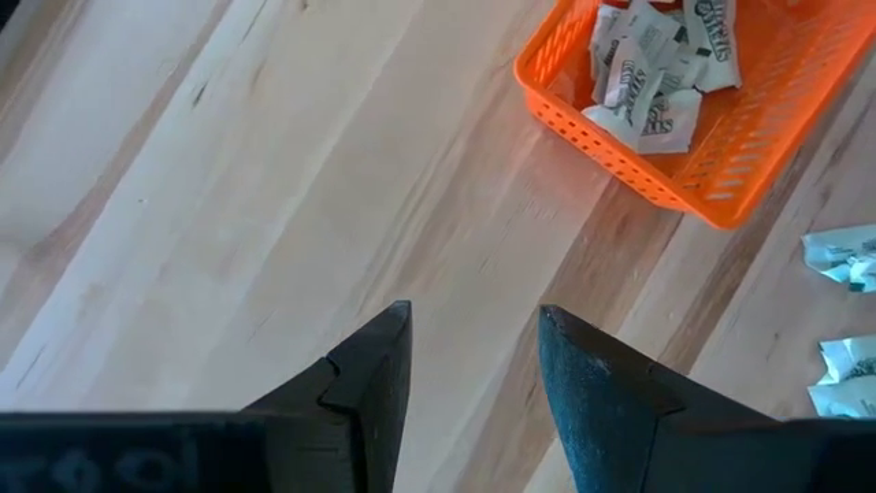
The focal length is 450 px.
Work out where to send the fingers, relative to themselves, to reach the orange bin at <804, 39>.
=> Right: 0.172 m, up: 0.080 m and forward: 0.149 m
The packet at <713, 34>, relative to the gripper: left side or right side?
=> Right
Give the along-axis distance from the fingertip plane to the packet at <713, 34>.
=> 0.155 m
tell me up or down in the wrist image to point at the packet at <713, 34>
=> Up
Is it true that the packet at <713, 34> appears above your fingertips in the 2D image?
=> Yes
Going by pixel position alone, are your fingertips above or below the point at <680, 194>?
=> Below
